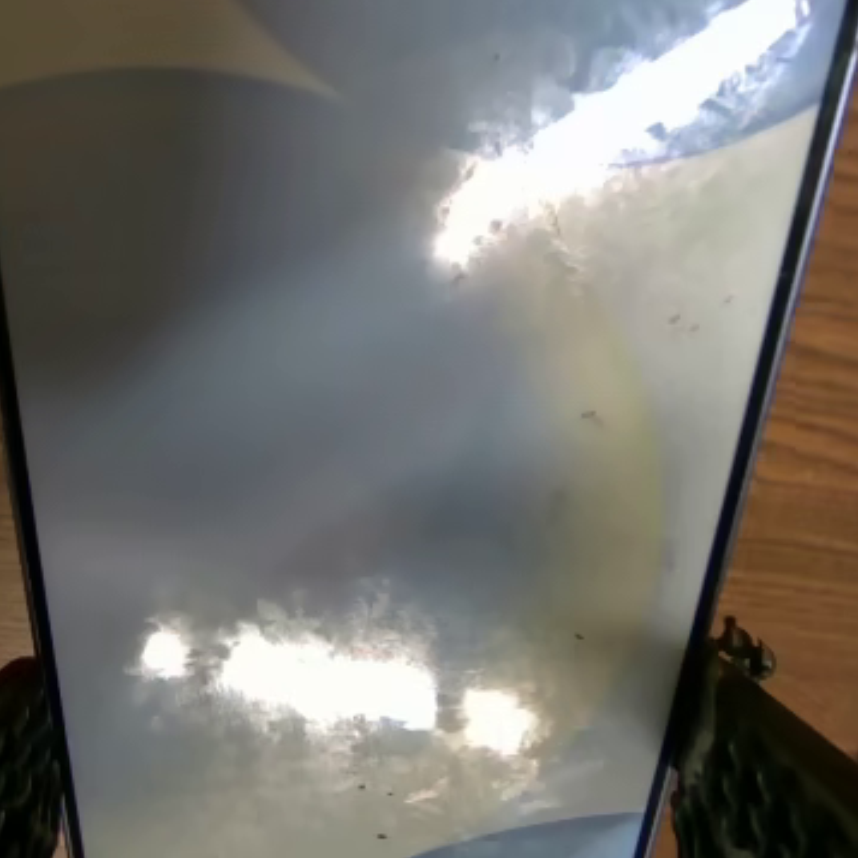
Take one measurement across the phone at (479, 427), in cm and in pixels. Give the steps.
True size ≈ 7.9 cm
Edge pixels: (6, 427), (760, 427)
Size in pixels = 760 − 6 = 754 px
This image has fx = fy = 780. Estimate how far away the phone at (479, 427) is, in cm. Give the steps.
Distance = focal length × true size ÷ size in pixels = 780 × 7.9 ÷ 754 = 8.2 cm
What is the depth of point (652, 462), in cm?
8.3
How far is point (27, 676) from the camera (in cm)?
8.7
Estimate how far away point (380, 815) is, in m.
0.099
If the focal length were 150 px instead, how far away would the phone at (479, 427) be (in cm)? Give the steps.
Distance = focal length × true size ÷ size in pixels = 150 × 7.9 ÷ 754 = 1.6 cm
